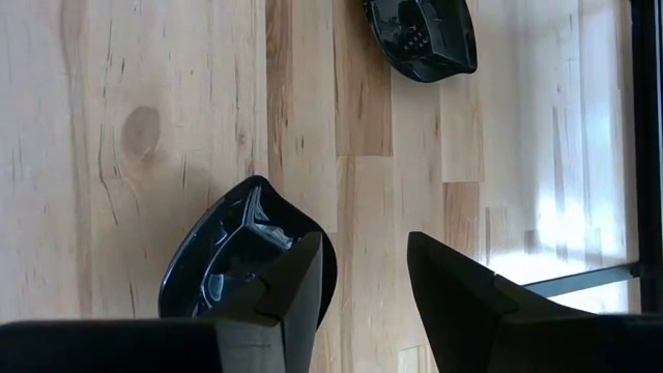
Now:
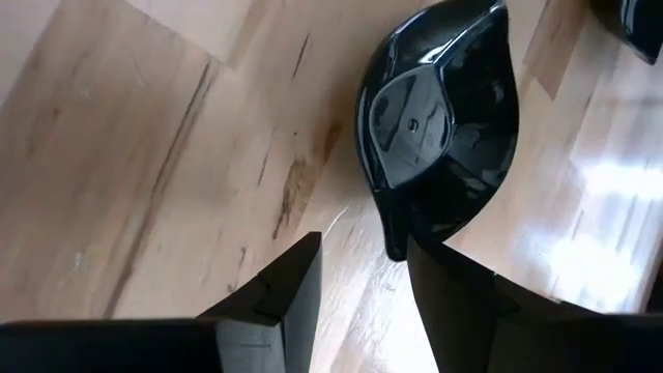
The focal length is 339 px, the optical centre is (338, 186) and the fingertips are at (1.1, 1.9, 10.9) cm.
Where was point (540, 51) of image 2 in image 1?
[350, 133]
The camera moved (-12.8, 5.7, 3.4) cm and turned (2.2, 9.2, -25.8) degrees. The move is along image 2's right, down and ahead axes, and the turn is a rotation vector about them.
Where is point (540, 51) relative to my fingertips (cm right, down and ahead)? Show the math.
In image 1: (350, 133)
Lens distortion: small
With the camera's turn undone = (350, 133) rotated by (-2.2, -9.2, 25.8) degrees = (316, 144)
Shift in x = 316 - 540 = -224 px
Pixels from centre = 316 - 338 = -22 px
Depth = (focal length * move right - pixels from centre * move ahead) / shift = (339 * (-12.8) - (-22) * 3.4) / (-224) = (-4339.2 - (-74.8)) / (-224) = -4264.4 / (-224) = 19.0 cm
Right of the camera: about 11.4 cm
Down from the camera: about -7.7 cm
Offset = (right, down, depth) - fingertips = (11.4, -7.7, 19.0) - (1.1, 1.9, 10.9) = (10.3, -9.6, 8.1) cm
Between the fingers? no
